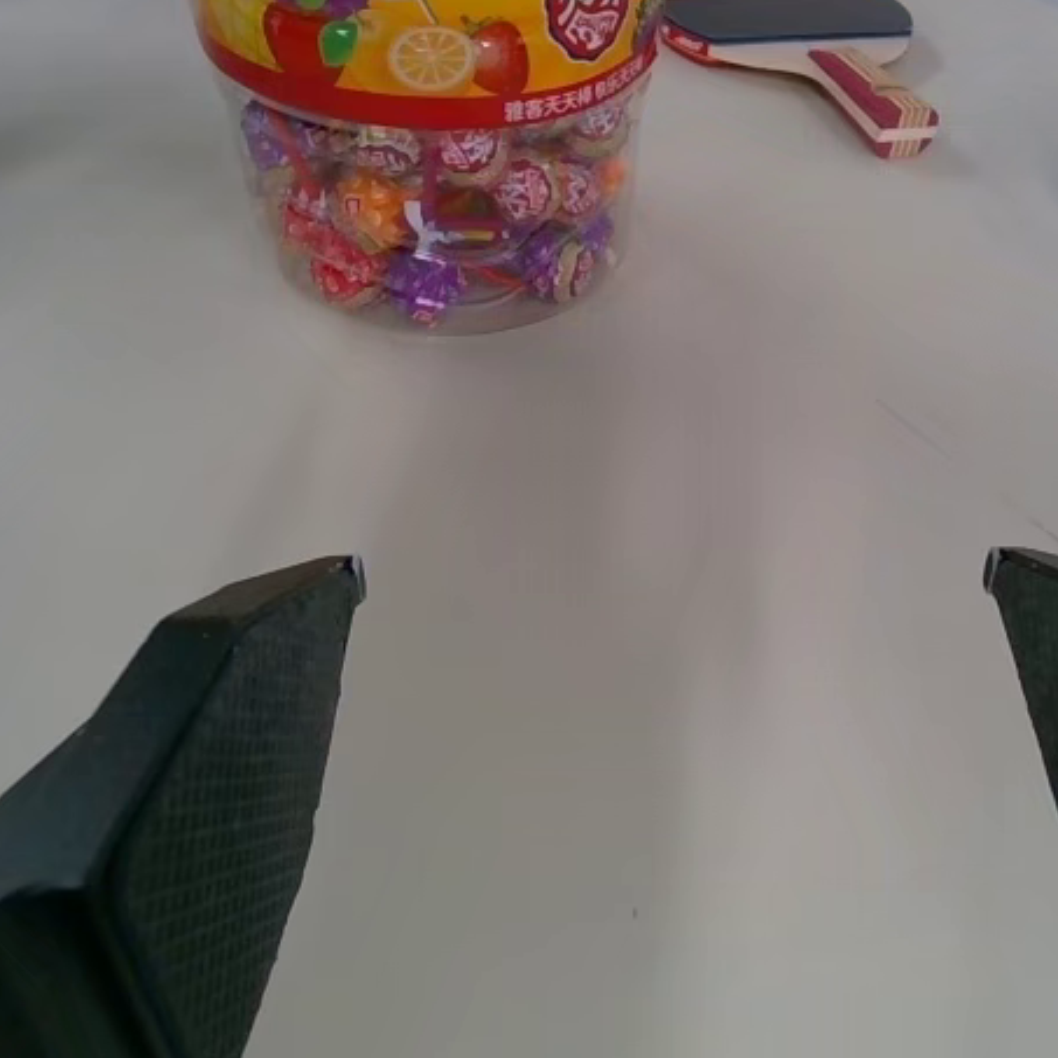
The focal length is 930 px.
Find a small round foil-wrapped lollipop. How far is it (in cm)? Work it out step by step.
Pixel: (426, 283)
Edge pixels: (388, 273), (456, 300)
Apparent span = √((456 - 388)² + (300 - 273)²) = 73 px
True span ≈ 2.3 cm
Distance = focal length · true span / apparent span = 930 · 2.3 / 73 = 29.3 cm
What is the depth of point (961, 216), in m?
0.396
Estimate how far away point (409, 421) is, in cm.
29.1
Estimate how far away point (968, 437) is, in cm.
30.3
